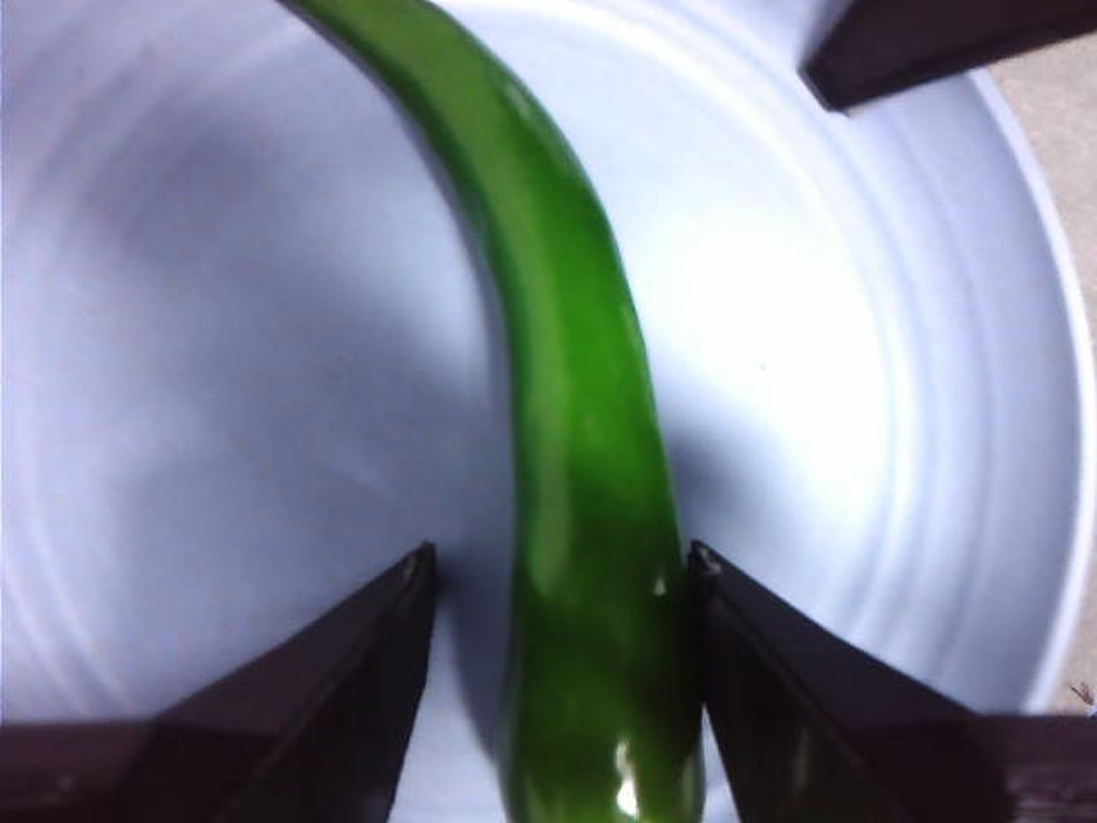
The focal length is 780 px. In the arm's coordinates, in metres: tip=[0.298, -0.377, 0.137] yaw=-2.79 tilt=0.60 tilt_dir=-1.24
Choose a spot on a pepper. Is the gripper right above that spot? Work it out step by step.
Pepper: pixel (583, 482)
Going straight down, the gripper lands at: (560, 569)
Offset right in the image ≈ 0.003 m
Offset up in the image ≈ 0.012 m
Image right, in the arm's axes = (cos(yaw), sin(yaw)) = (cos(-2.79), sin(-2.79)) = (-0.939, -0.344)
Image up, in the arm's axes = (-sin(yaw), cos(yaw)) = (0.344, -0.939)
Move = offset right * image right + offset up * image up = 0.003 * (-0.939, -0.344) + 0.012 * (0.344, -0.939) = (0.001, -0.012) m
New position = tip + move = (0.298, -0.377) + (0.001, -0.012) = (0.299, -0.389) m
Length of the move = sqrt(0.001^2 + (-0.012)^2) = 0.012 m
Lined up (within 0.02 m)? 0.012 < 0.02, so yes
